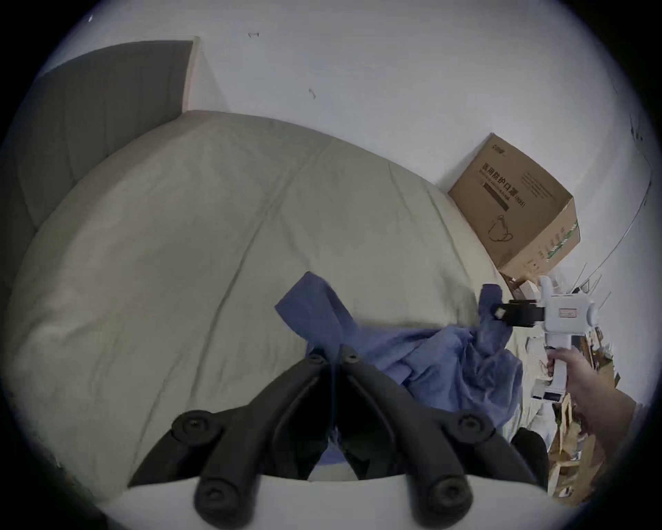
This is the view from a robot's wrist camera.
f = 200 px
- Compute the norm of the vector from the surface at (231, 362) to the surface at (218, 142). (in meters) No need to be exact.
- 0.55m.
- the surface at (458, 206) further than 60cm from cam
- Yes.
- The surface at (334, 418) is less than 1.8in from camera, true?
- No.
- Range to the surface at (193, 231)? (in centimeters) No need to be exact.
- 24cm.
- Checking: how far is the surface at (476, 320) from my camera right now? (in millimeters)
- 366mm.
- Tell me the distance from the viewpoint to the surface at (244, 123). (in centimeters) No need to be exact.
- 57cm.
